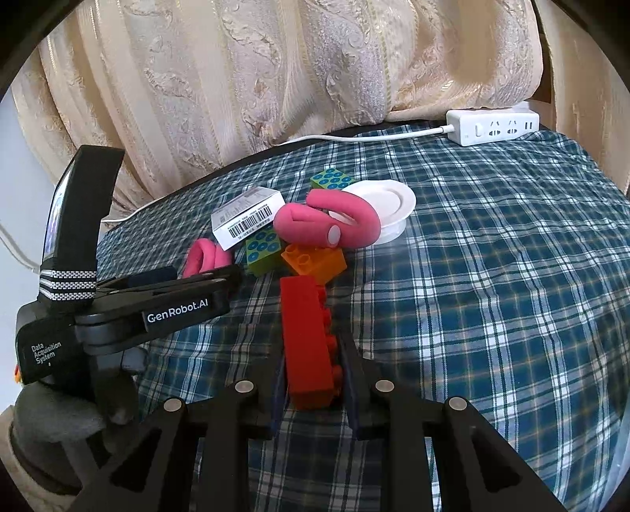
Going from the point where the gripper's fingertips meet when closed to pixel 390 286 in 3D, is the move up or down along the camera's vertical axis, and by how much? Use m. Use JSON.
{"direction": "up", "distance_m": 0.031}

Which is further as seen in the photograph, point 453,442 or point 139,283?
point 139,283

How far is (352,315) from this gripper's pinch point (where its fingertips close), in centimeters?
2.7

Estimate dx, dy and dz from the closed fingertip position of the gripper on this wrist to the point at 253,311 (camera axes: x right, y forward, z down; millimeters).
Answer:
(-45, 37, -12)

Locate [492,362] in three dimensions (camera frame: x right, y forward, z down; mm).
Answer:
(90, 94, 43)

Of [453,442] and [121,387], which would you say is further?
[121,387]

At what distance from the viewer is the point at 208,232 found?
0.872 ft

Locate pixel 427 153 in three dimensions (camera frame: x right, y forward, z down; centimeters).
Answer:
(13.1, 23.9, -14.6)

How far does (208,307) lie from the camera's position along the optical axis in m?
0.12

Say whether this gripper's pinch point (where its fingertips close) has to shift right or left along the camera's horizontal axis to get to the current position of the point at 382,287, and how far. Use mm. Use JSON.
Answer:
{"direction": "right", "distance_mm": 39}

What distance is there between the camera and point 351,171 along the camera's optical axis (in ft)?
0.83

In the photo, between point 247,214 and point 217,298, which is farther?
point 247,214

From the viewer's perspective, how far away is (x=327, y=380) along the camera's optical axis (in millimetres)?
90

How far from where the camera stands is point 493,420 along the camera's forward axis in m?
0.08

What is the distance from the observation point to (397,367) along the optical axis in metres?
0.11

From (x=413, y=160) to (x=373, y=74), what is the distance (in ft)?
0.44

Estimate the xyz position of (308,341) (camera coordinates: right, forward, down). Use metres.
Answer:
(-0.004, 0.103, 0.028)

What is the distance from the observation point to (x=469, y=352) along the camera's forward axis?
4.06 inches

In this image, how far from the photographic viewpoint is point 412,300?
0.438 ft

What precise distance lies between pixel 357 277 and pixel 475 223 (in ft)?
0.34

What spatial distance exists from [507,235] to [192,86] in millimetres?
490

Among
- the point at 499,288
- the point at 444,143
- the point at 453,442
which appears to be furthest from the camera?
the point at 444,143

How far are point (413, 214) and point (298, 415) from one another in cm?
16.5

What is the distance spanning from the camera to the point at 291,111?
317 millimetres

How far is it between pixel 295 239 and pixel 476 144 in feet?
0.91

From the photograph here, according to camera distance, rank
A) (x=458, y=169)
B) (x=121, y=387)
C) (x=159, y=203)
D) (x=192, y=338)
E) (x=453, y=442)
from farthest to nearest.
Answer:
(x=159, y=203), (x=458, y=169), (x=192, y=338), (x=121, y=387), (x=453, y=442)

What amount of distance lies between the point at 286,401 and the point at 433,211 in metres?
0.17
